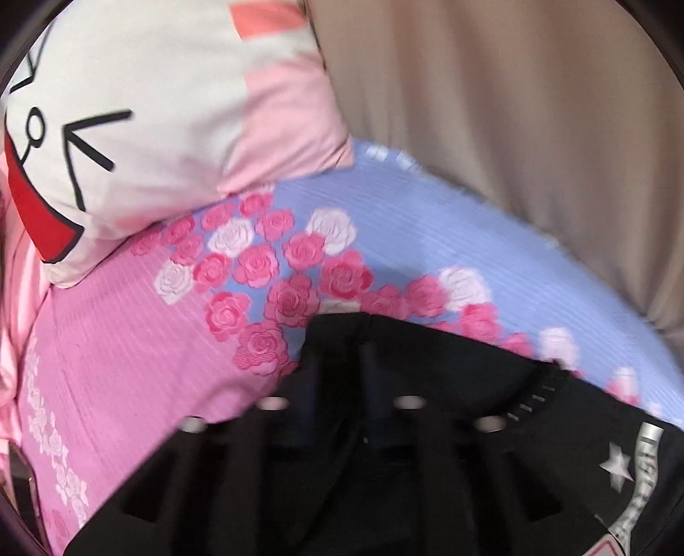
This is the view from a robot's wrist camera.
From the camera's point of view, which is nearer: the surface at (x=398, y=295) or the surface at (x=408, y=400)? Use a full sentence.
Of the surface at (x=408, y=400) and the surface at (x=398, y=295), the one nearer the lens is the surface at (x=408, y=400).
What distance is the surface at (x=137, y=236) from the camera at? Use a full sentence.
Seen from the camera, the surface at (x=137, y=236) lies at a depth of 19.7 cm.
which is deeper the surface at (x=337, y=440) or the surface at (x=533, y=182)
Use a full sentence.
Measured from the camera, the farther of the surface at (x=337, y=440) and the surface at (x=533, y=182) is the surface at (x=533, y=182).
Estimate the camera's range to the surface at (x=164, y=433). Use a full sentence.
Relative to the camera, the surface at (x=164, y=433) sits at a depth of 11.6 cm.
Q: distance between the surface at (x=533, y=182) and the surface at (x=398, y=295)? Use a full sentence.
The 3D distance between the surface at (x=533, y=182) and the surface at (x=398, y=295) comes to 15.7 cm.
